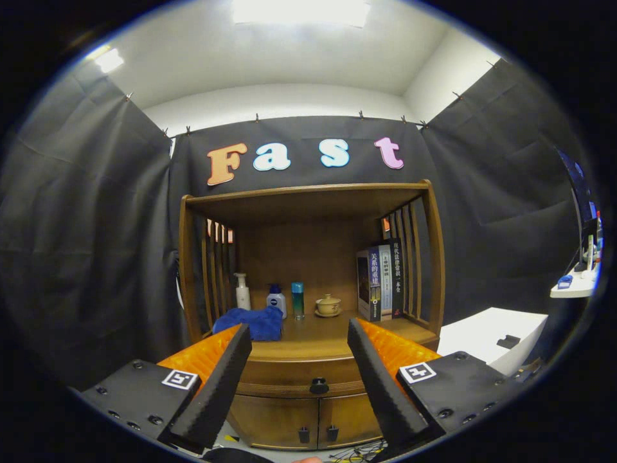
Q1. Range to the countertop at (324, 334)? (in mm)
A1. Somewhere near 500 mm.

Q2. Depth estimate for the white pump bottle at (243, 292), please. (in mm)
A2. Around 653 mm.

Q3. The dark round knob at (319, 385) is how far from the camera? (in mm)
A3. It's 320 mm away.

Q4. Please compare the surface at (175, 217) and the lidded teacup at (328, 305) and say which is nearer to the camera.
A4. The lidded teacup at (328, 305) is nearer.

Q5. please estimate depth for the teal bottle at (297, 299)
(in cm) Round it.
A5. It's roughly 66 cm from the lens.

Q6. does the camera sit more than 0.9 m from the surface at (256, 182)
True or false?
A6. True.

